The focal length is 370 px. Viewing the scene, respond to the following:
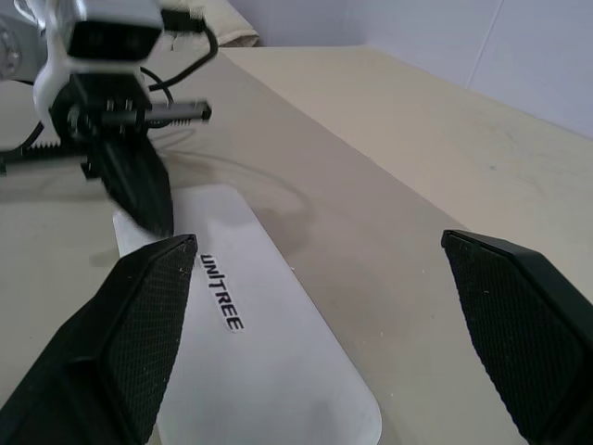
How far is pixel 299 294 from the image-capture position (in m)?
0.23

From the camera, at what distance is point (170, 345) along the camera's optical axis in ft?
0.27

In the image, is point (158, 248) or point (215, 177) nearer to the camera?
point (158, 248)

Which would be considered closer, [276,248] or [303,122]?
[276,248]

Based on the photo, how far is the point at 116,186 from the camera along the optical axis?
199 millimetres

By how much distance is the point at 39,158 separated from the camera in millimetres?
219

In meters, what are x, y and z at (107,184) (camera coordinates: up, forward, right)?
(0.021, 0.204, -0.103)

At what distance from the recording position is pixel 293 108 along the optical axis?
519 mm

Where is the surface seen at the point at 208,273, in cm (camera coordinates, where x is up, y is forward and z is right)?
(-3.3, 23.5, -5.4)

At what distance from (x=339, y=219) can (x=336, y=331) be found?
0.12 metres

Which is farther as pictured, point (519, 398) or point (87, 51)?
point (87, 51)

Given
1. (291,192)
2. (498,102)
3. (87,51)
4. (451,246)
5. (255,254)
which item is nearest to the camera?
(451,246)

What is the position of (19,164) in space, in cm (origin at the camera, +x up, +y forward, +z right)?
(3.5, 22.2, -16.7)

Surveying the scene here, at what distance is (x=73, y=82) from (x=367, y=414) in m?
0.23

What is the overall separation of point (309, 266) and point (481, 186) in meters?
0.26

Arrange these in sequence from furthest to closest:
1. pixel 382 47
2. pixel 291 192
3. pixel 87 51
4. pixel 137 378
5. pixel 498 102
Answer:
pixel 382 47 > pixel 498 102 > pixel 291 192 > pixel 87 51 > pixel 137 378

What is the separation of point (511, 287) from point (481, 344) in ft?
0.06

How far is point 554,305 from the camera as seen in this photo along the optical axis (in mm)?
62

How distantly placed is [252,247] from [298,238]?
0.04 metres

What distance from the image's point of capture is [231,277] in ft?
0.77

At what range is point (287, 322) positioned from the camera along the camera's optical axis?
0.694 feet

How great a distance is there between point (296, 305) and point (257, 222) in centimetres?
8.2

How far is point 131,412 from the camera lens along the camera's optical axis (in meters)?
0.06
